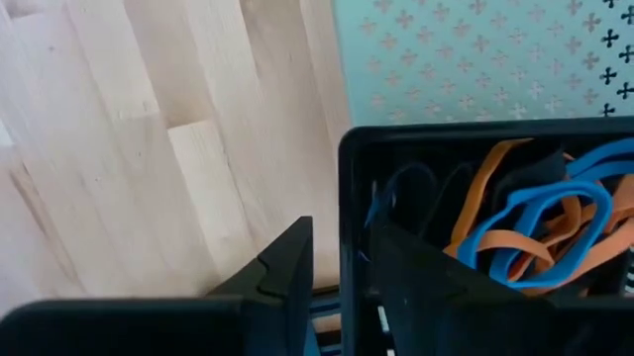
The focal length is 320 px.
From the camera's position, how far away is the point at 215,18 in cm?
26.2

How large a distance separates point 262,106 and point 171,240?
0.524 feet

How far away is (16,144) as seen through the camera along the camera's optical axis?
0.290 meters

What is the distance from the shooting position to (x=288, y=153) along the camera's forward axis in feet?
0.955

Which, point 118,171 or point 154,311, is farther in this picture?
point 118,171

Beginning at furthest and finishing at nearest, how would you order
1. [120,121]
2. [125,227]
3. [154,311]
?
[125,227], [120,121], [154,311]

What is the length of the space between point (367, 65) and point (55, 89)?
284 mm

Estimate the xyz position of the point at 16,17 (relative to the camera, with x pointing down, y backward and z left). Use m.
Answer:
(-0.131, -0.262, 0.244)

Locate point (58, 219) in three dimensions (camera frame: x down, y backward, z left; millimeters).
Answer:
(41, -309, 249)

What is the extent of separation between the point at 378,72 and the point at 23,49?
0.307 m

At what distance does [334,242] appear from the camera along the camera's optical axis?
0.315 m

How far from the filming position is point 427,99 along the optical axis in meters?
0.144

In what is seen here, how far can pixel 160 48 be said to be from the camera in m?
0.268

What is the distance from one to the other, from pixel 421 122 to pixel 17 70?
33.5 cm

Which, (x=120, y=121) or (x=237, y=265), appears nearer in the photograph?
(x=120, y=121)

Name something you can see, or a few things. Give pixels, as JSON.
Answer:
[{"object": "small black basket", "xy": [466, 138]}]

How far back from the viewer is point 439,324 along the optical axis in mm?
63

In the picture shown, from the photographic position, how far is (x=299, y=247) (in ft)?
0.259
